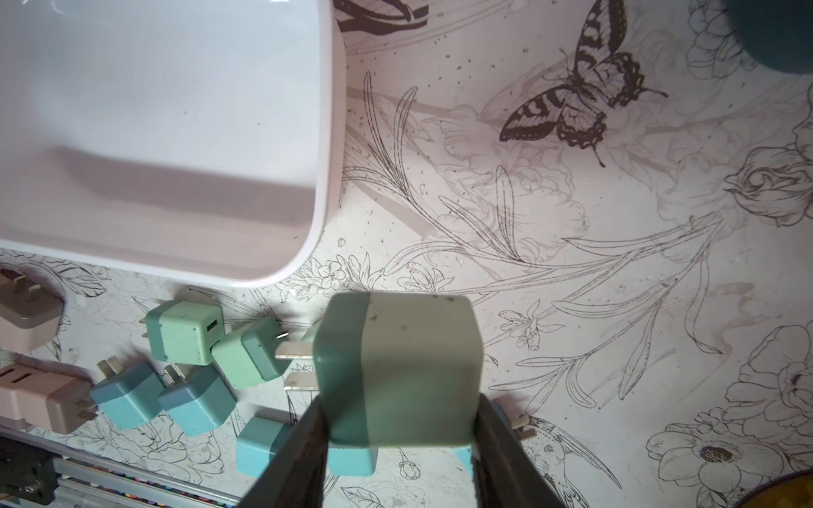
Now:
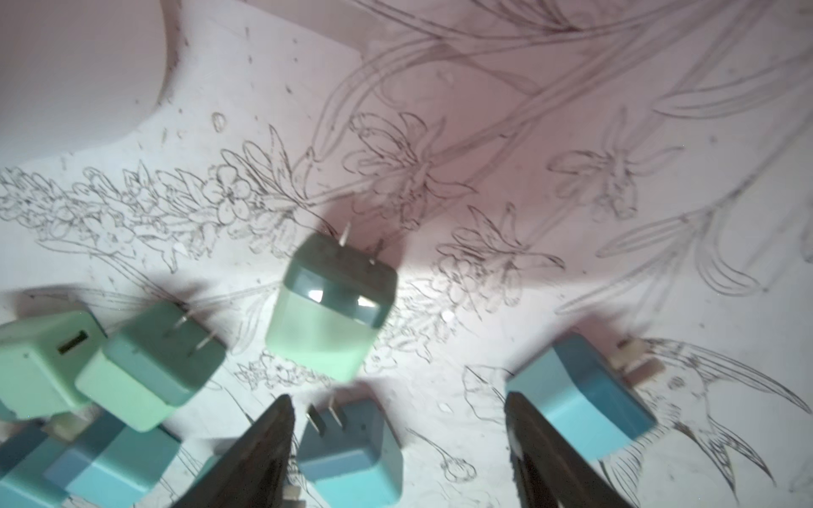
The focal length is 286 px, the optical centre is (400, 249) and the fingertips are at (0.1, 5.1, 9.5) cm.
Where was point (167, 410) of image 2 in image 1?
[259, 382]
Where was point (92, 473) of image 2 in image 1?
[191, 405]
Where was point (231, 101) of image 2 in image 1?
[351, 236]
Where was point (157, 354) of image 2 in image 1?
[269, 350]
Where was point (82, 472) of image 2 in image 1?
[186, 403]
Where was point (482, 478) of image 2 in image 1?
[423, 480]
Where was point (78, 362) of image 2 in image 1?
[214, 338]
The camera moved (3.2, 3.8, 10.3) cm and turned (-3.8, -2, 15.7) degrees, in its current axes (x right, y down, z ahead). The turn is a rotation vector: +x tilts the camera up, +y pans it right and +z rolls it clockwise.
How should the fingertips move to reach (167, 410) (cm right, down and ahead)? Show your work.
Same point in image 1: (259, 382)
Lens distortion: small
Corrected for the turn = (259, 382) rotated by (3.8, 2, -15.7) degrees = (312, 388)
Disparity in x = 312 - 167 = 145 px
Pixels from centre = 312 - 400 = -88 px
Depth = (focal length · move right - pixels from centre · move ahead) / disparity = (286 · 3.2 - (-88) · 10.3) / 145 = (915.2 - (-906.4)) / 145 = 1821.6 / 145 = 12.6 cm
Right of the camera ≈ -10.3 cm
Down from the camera ≈ 6.7 cm
From the fingertips = (right, down, depth) - fingertips = (-10.3, 6.7, 12.6) - (0.1, 5.1, 9.5) = (-10.4, 1.6, 3.1) cm
Between the fingers? no
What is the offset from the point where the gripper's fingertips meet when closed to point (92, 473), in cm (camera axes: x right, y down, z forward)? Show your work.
Same point in image 1: (191, 405)
Lens distortion: small
Corrected for the turn = (191, 405) rotated by (3.8, 2, -15.7) degrees = (257, 424)
Disparity in x = 257 - 92 = 165 px
Pixels from centre = 257 - 400 = -143 px
Depth = (focal length · move right - pixels from centre · move ahead) / disparity = (286 · 3.2 - (-143) · 10.3) / 165 = (915.2 - (-1472.9)) / 165 = 2388.1 / 165 = 14.5 cm
Right of the camera ≈ -15.7 cm
Down from the camera ≈ 10.7 cm
From the fingertips = (right, down, depth) - fingertips = (-15.7, 10.7, 14.5) - (0.1, 5.1, 9.5) = (-15.8, 5.6, 5.0) cm
Between the fingers? no
